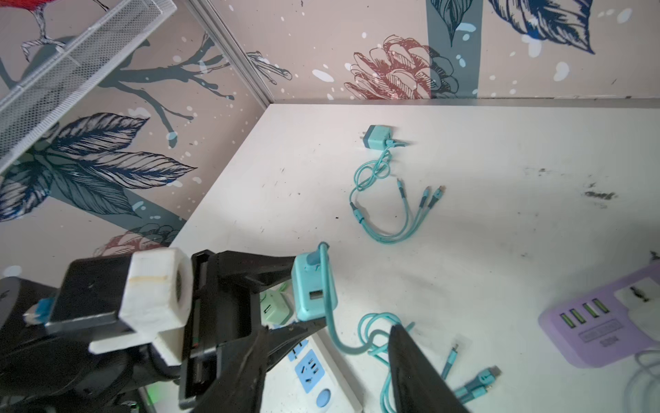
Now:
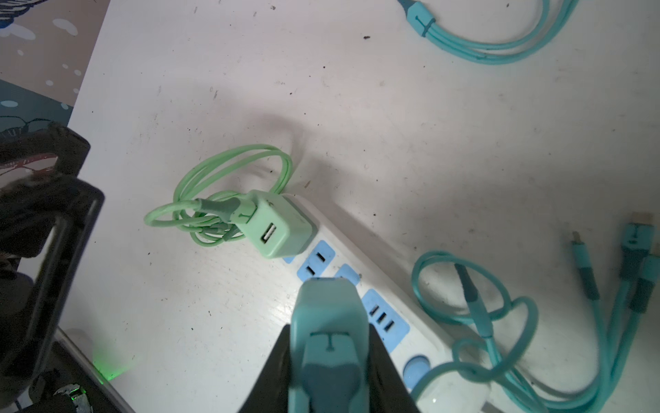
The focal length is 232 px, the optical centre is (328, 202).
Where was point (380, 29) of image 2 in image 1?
[343, 215]
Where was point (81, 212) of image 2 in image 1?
moved
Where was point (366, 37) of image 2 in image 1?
[336, 217]
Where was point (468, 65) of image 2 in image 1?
[377, 241]
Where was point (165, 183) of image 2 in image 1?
hidden
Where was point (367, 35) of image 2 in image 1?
[337, 217]
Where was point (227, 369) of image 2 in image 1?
hidden
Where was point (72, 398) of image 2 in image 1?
[131, 409]
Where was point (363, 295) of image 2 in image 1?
[307, 352]
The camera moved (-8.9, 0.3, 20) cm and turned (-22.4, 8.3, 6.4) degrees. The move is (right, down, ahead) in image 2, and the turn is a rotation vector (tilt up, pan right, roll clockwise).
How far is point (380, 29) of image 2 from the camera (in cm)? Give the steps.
Same point in image 1: (343, 215)
Lens distortion: small, but non-square pixels can throw off triangulation
Estimated depth ~ 21.0 cm
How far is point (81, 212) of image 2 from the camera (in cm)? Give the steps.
Same point in image 1: it moved, so can't triangulate
Estimated depth ~ 9.8 cm
